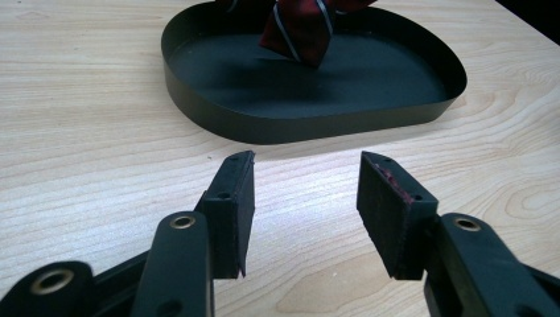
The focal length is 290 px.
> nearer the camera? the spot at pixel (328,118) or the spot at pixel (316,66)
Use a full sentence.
The spot at pixel (328,118) and the spot at pixel (316,66) differ in depth, and the closer of them is the spot at pixel (328,118).
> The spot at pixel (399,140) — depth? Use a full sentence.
The camera sees the spot at pixel (399,140) at a depth of 25.4 cm.
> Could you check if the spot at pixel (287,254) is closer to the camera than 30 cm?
Yes.
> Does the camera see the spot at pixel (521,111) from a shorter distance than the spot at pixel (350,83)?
No.
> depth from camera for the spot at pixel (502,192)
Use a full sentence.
The spot at pixel (502,192) is at a depth of 24.4 cm.
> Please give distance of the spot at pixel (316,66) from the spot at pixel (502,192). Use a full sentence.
A string stretched from the spot at pixel (316,66) to the spot at pixel (502,192) would measure 20.0 cm.
